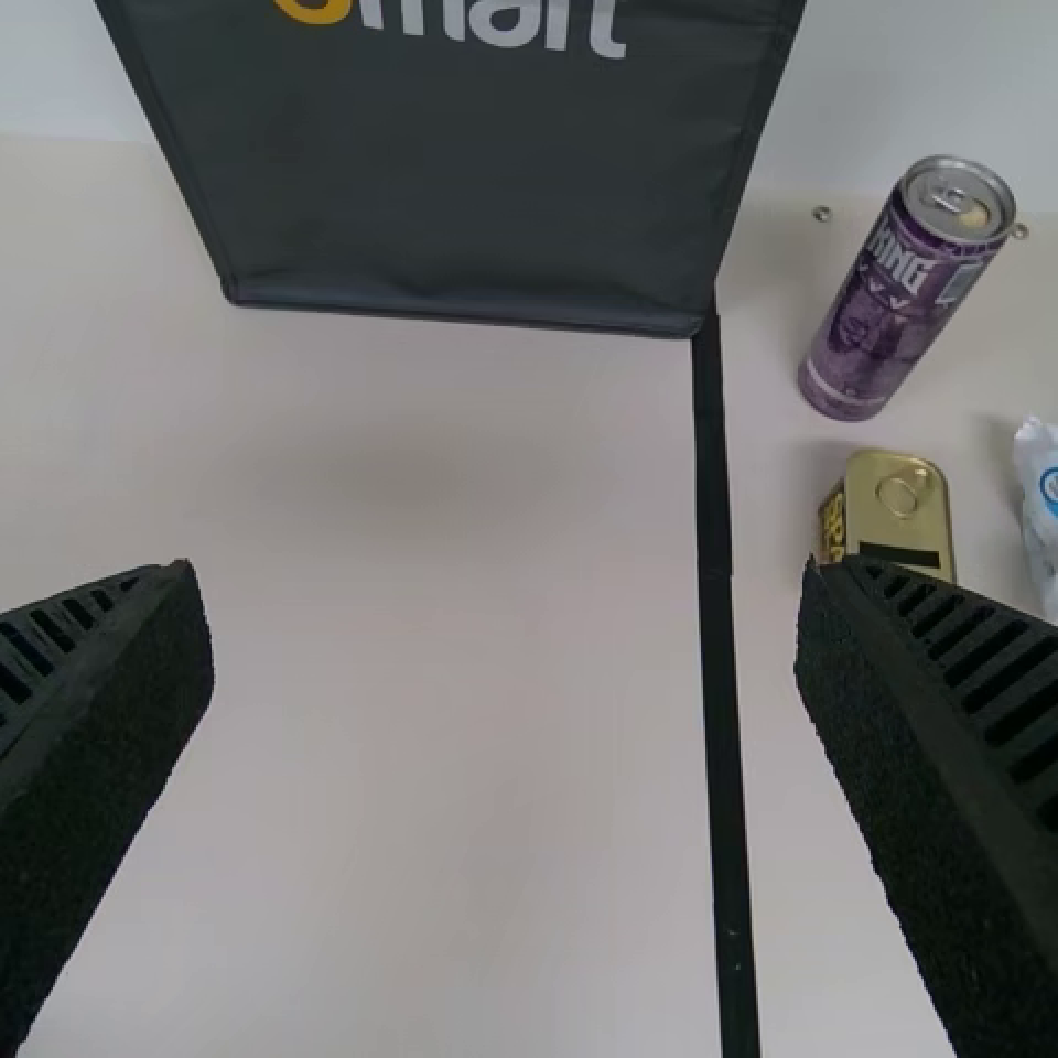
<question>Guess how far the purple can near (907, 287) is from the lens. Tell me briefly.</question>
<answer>The purple can near (907, 287) has a depth from the camera of 16.4 inches.</answer>
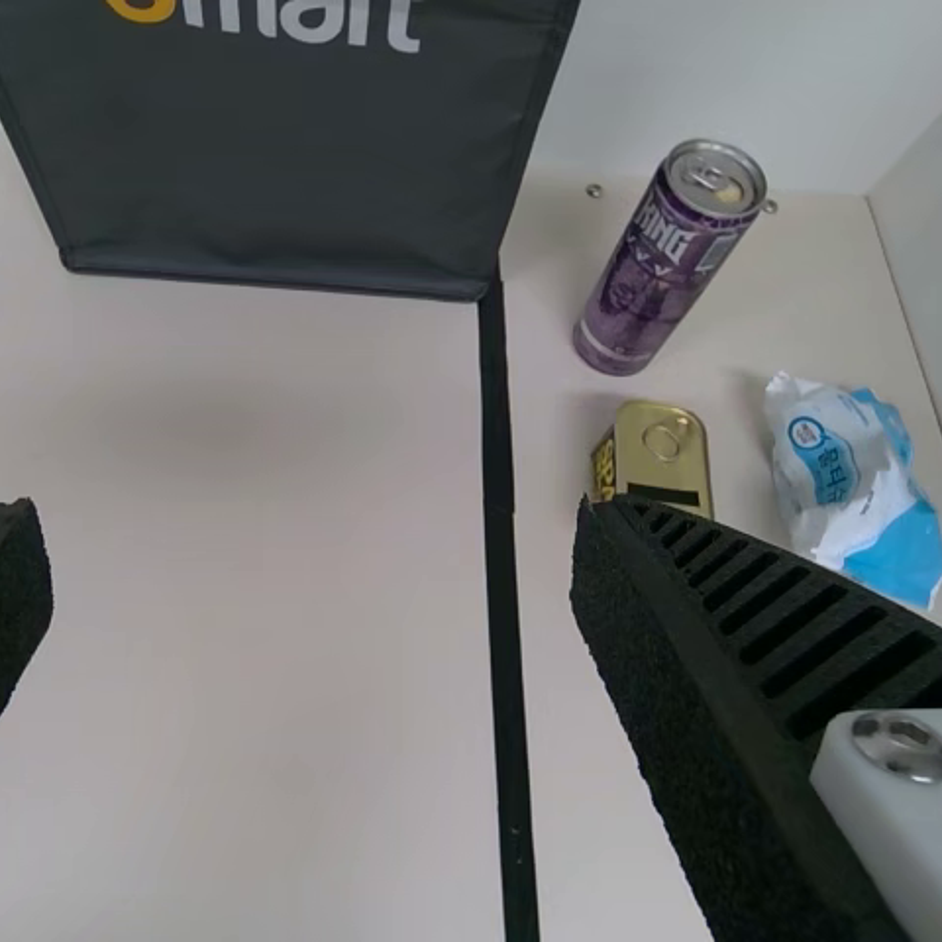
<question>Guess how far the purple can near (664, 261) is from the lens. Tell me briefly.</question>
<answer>The purple can near (664, 261) has a depth from the camera of 16.6 inches.</answer>
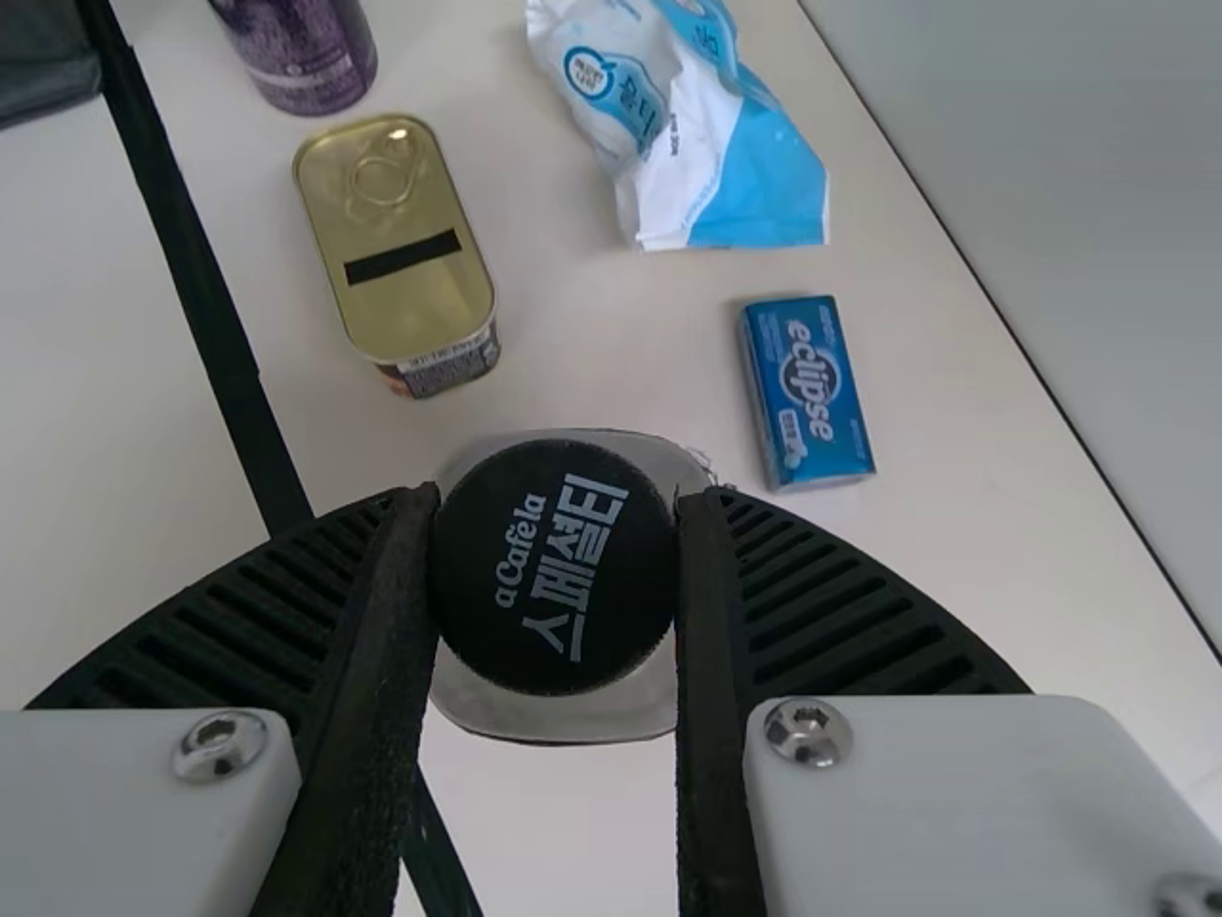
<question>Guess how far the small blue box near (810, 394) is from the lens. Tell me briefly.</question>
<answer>The small blue box near (810, 394) has a depth from the camera of 11.8 inches.</answer>
